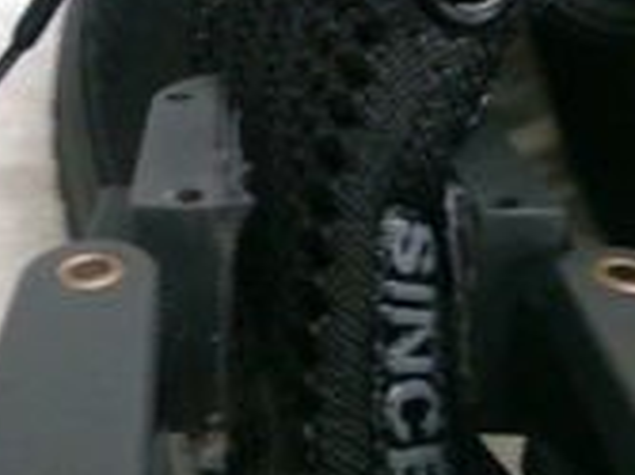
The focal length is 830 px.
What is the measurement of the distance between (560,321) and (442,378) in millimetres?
17

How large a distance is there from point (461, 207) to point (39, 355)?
0.147ft

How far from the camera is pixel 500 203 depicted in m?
0.087

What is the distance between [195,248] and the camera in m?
0.085

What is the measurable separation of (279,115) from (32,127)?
1.119ft

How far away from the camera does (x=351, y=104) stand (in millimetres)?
91

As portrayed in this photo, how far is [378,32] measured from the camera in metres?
0.091

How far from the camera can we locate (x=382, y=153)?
0.295 ft

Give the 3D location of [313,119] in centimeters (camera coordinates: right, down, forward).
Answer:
(-0.1, -1.3, 9.3)

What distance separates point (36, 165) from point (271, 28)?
1.054ft

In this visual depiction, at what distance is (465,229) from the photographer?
87 mm

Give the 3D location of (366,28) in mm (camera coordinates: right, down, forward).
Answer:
(5, -24, 91)

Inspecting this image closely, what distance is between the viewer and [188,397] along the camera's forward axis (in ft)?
0.290

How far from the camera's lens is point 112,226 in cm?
8.9

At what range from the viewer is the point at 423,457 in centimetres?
8.8

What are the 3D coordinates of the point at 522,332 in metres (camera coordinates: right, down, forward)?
(0.021, 0.009, 0.087)
